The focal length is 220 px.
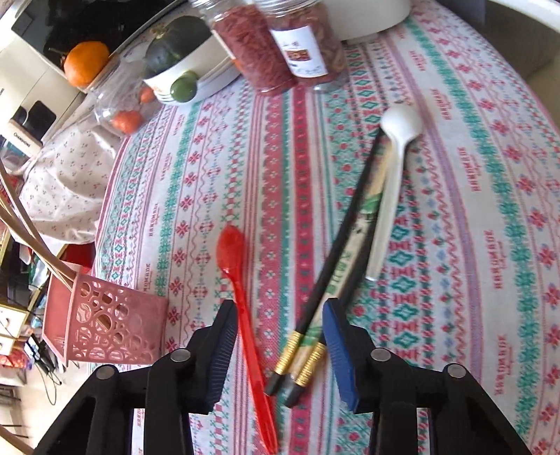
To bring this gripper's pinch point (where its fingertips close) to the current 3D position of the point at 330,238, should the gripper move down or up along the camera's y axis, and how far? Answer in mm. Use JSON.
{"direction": "up", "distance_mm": 35}

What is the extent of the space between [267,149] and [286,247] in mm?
102

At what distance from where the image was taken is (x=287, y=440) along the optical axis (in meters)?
0.142

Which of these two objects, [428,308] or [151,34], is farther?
[151,34]

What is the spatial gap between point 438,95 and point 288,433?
309mm

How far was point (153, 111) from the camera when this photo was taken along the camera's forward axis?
36.7cm

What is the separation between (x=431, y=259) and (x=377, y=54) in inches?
9.22

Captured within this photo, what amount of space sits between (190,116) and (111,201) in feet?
0.572

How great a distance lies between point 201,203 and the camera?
0.811 ft

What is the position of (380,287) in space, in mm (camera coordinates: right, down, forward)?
(66, 34, 159)

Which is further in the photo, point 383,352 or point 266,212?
point 266,212

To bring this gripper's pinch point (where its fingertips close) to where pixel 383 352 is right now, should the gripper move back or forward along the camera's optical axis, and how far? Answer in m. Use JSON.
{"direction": "back", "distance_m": 0.054}

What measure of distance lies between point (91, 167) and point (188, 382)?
61.7 cm

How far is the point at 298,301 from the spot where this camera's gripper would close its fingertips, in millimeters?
51

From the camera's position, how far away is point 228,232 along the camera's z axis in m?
0.219

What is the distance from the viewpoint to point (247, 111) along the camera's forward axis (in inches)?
10.53

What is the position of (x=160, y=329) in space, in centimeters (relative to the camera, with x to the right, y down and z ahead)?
(-11.4, 8.9, 21.4)

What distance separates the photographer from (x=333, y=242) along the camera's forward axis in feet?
0.601

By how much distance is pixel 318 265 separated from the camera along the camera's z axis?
0.595ft

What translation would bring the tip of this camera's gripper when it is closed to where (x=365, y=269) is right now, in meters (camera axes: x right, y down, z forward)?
(0.055, -0.014, 0.036)

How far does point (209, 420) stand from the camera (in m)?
0.169

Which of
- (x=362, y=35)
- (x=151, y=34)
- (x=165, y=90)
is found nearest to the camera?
(x=362, y=35)

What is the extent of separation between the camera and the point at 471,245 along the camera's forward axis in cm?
14.0

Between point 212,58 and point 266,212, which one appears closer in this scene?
point 266,212

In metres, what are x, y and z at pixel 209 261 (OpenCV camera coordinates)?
(-0.063, 0.023, 0.220)

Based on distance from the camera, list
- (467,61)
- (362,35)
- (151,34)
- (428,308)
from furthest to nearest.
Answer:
(151,34)
(362,35)
(467,61)
(428,308)

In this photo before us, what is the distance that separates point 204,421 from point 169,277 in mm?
140
